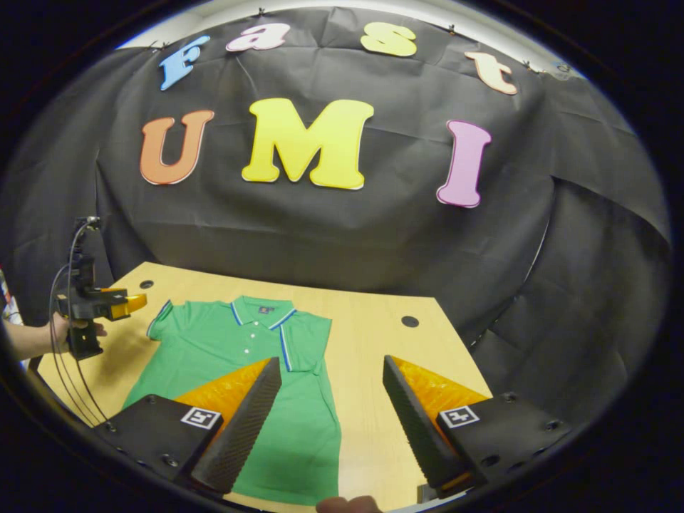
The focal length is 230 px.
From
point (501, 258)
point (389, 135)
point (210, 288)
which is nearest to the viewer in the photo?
point (389, 135)

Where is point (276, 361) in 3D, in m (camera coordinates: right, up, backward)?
(-0.043, -0.080, -0.134)

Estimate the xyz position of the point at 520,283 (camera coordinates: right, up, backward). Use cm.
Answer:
(72.1, -11.4, -70.9)

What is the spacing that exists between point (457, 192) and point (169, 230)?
3.100 feet

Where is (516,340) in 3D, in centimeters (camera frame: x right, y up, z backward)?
(69.4, -36.5, -64.7)

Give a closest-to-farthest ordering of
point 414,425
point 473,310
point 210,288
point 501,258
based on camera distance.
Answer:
point 414,425 < point 210,288 < point 501,258 < point 473,310

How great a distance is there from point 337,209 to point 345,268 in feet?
0.705

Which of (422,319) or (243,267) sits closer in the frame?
(422,319)

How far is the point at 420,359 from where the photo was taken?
47.4 centimetres

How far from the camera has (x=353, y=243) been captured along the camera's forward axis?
678mm

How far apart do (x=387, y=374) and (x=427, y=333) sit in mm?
520

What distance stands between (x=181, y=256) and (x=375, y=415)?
0.799 m

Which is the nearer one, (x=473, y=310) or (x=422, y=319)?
(x=422, y=319)

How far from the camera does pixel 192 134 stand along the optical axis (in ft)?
1.672

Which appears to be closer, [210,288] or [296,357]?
[296,357]

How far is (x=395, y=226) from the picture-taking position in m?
0.656

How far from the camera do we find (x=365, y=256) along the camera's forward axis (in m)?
0.699

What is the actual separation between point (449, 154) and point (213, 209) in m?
0.741

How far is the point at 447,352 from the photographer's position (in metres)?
0.501

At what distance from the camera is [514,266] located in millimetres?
700

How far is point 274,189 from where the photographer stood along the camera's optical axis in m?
0.610

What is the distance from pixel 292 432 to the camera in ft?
0.855

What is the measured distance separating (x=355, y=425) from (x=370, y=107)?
0.847 m
